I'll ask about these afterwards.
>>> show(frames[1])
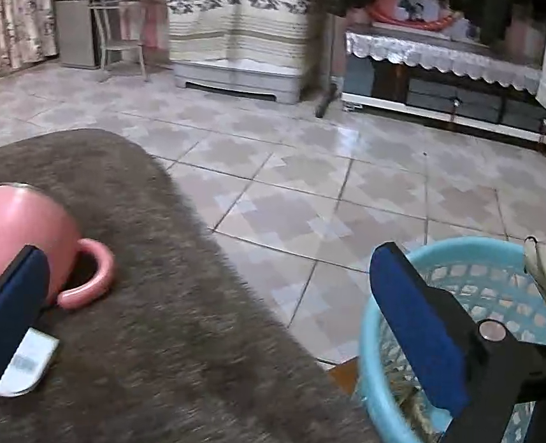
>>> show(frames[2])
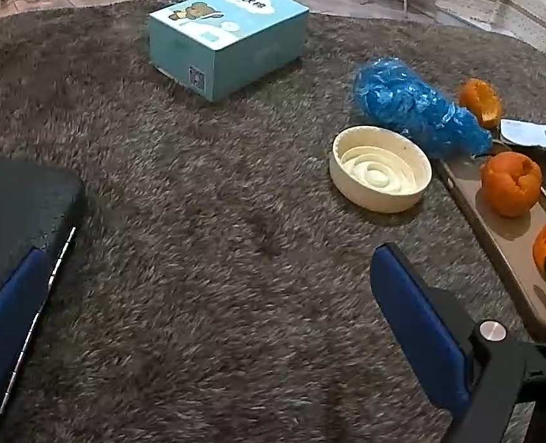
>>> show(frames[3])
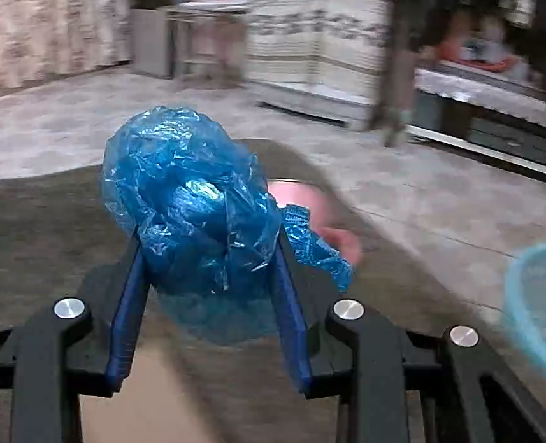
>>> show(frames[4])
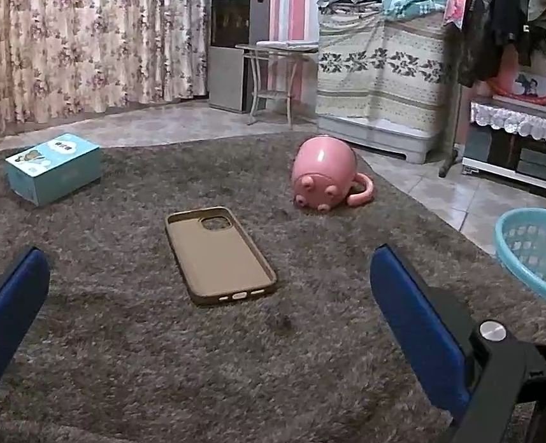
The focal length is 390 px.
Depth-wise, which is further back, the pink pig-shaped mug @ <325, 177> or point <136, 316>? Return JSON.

{"estimate": "pink pig-shaped mug @ <325, 177>"}

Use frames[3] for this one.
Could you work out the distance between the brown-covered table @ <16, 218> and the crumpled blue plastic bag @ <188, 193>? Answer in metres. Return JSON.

{"estimate_m": 0.31}

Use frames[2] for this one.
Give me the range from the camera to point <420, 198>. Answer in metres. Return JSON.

{"estimate_m": 0.21}

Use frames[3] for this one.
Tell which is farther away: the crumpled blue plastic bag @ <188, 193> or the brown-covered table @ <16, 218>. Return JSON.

{"estimate": "brown-covered table"}

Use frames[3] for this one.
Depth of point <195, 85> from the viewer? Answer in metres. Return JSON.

{"estimate_m": 2.48}

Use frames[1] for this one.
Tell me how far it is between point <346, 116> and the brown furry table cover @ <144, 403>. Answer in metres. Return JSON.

{"estimate_m": 1.84}

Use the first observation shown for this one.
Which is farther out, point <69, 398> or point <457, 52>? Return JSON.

{"estimate": "point <457, 52>"}

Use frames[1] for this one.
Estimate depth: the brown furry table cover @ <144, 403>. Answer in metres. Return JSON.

{"estimate_m": 0.19}

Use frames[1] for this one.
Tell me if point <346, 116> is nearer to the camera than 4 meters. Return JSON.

{"estimate": true}

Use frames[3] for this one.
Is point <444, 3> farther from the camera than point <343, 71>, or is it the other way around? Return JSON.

{"estimate": "point <343, 71>"}

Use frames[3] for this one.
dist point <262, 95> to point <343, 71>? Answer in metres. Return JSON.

{"estimate_m": 0.51}

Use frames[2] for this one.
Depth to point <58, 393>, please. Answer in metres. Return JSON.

{"estimate_m": 0.12}

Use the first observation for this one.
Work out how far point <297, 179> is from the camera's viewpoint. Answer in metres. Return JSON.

{"estimate_m": 1.37}

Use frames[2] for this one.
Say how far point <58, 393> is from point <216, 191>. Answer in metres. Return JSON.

{"estimate_m": 0.13}

